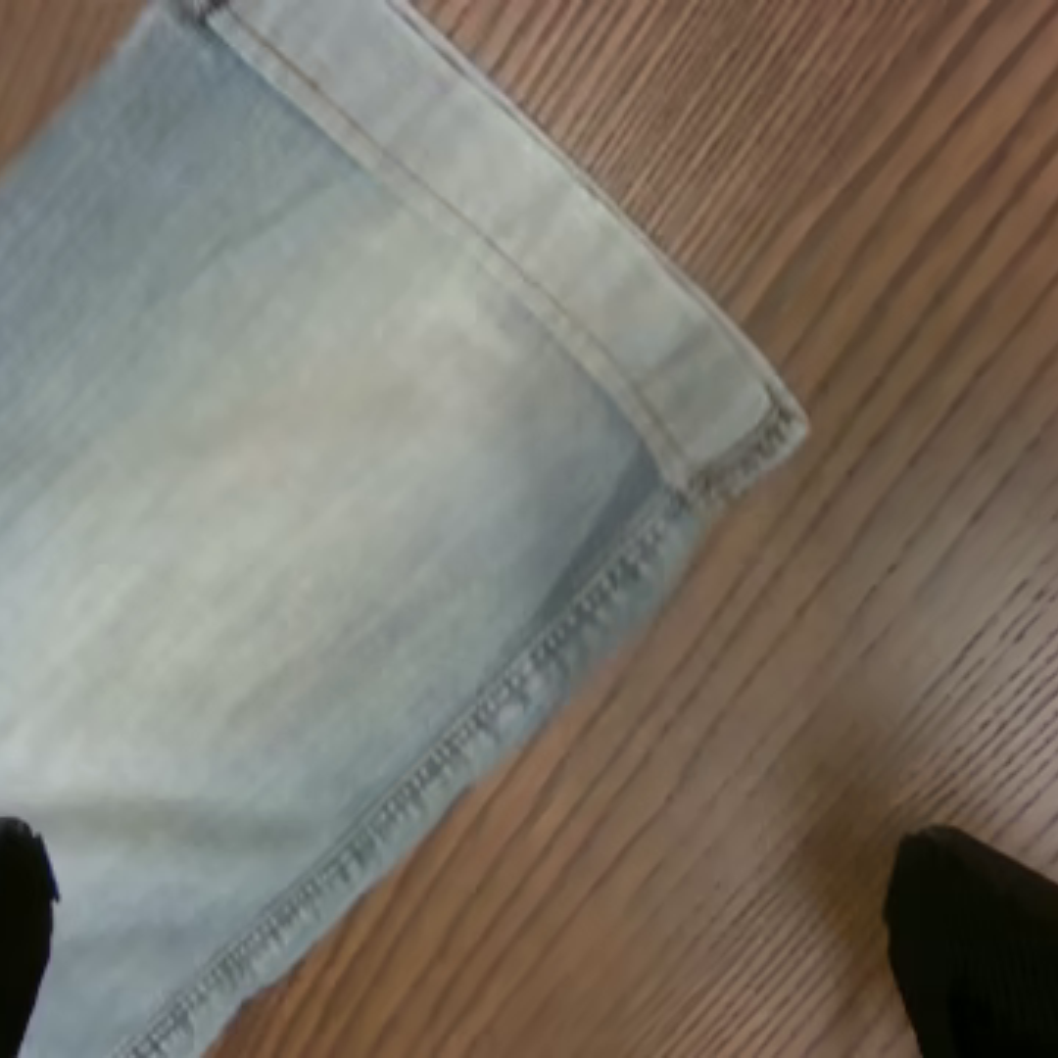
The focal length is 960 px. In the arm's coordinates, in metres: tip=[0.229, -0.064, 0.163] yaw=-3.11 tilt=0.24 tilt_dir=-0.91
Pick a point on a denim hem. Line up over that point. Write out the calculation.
Denim hem: at (630, 583)
Going straight down, the gripper lands at: (563, 508)
Error right in the picture ≈ 0.019 m
Error up in the picture ≈ -0.020 m
Picture right, in the arm's axes = (cos(yaw), sin(yaw)) = (cos(-3.11), sin(-3.11)) = (-1.000, -0.032)
Picture up, in the arm's axes = (-sin(yaw), cos(yaw)) = (0.032, -1.000)
Move = error right * picture right + error up * picture up = 0.019 * (-1.000, -0.032) + (-0.020) * (0.032, -1.000) = (-0.020, 0.019) m
Target = tip + move = (0.229, -0.064) + (-0.020, 0.019) = (0.209, -0.045) m
Length of the move = sqrt((-0.020)^2 + 0.019^2) = 0.028 m
Lined up already (within 0.02 m)? 0.028 >= 0.02, so no
